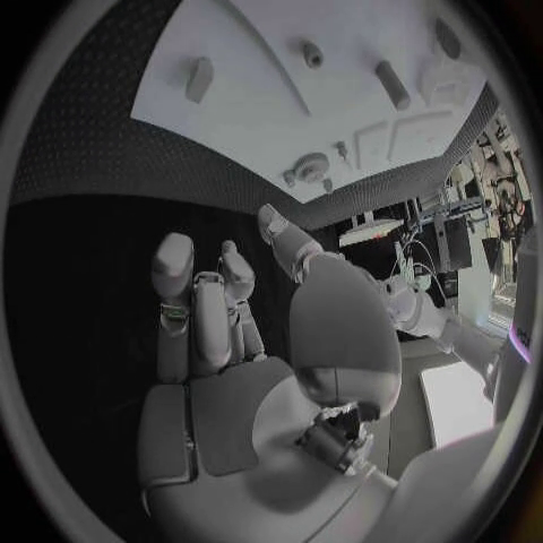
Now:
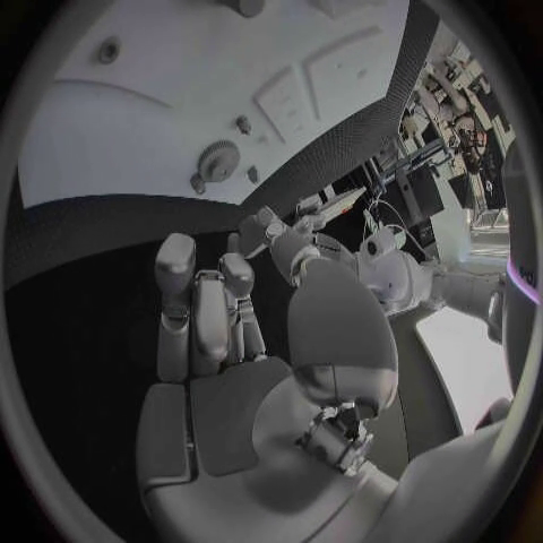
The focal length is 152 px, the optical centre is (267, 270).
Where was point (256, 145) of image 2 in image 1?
[341, 165]
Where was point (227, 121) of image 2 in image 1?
[331, 141]
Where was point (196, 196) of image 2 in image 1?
[282, 186]
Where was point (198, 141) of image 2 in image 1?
[306, 147]
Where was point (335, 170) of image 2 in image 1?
[385, 199]
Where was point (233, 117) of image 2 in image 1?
[336, 140]
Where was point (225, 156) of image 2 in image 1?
[320, 166]
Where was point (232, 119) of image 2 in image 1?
[335, 141]
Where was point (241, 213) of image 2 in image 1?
[301, 210]
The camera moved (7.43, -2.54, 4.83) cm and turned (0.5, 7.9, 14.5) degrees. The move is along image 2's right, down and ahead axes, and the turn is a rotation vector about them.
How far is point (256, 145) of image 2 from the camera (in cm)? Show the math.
Same point in image 1: (341, 165)
Lens distortion: too large to triangulate
Depth by eye ≈ 20.3 cm
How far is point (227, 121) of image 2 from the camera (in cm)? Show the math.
Same point in image 1: (331, 141)
Lens distortion: too large to triangulate
Depth by eye ≈ 14.0 cm
